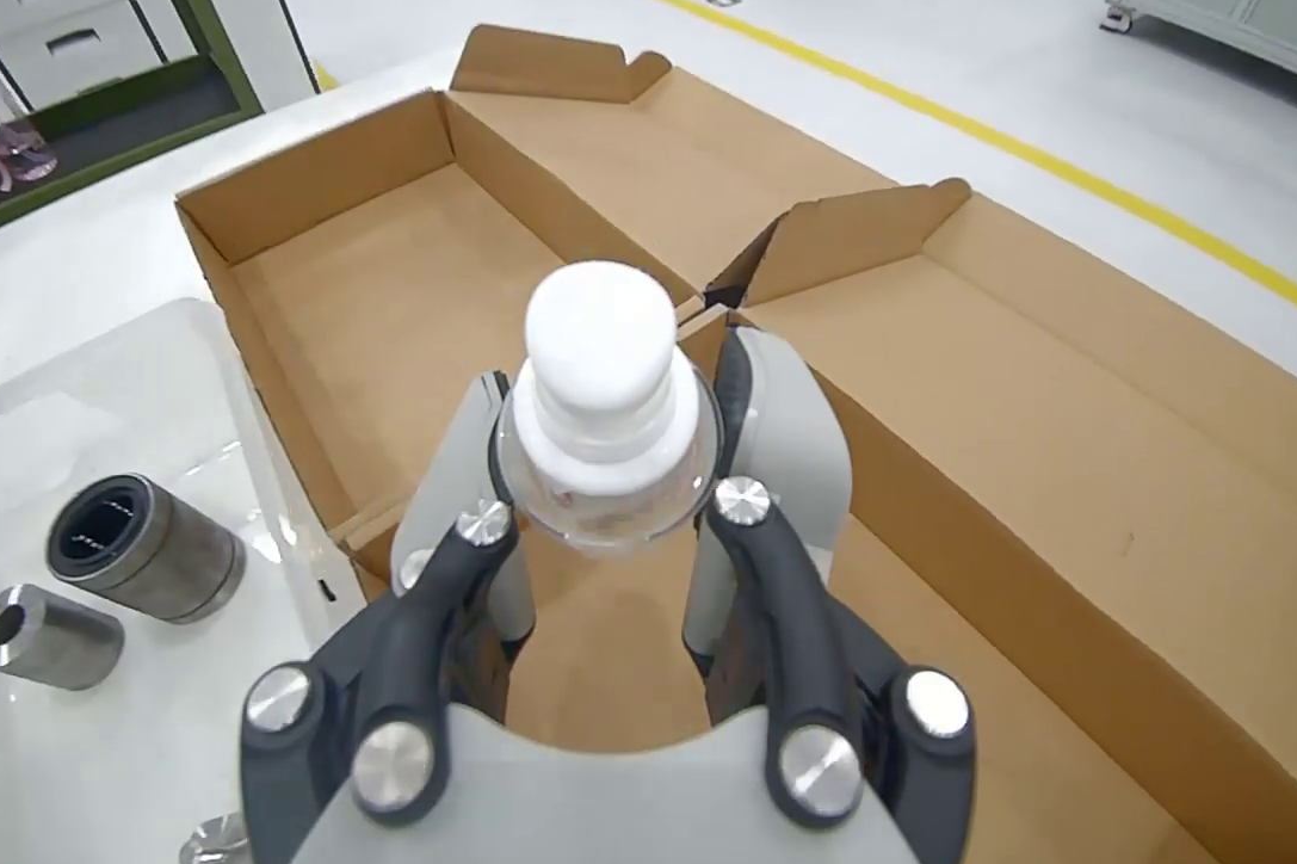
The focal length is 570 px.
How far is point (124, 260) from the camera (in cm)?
46.1
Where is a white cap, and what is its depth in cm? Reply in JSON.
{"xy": [598, 392], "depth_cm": 7.3}
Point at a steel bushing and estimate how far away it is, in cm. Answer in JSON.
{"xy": [43, 637], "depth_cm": 23.7}
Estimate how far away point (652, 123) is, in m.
0.543
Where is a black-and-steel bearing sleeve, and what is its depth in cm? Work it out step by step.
Position in the image: (147, 544)
Opposite edges: (60, 511), (236, 584)
Apparent size = sqrt((236 - 60)**2 + (584 - 511)**2) = 191 px
Actual size ~ 8.3 cm
Depth = focal length * actual size / apparent size = 570 * 8.3 / 191 = 24.8 cm
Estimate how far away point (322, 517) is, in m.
0.246
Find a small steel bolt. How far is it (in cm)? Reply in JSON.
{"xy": [210, 853], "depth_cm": 19.3}
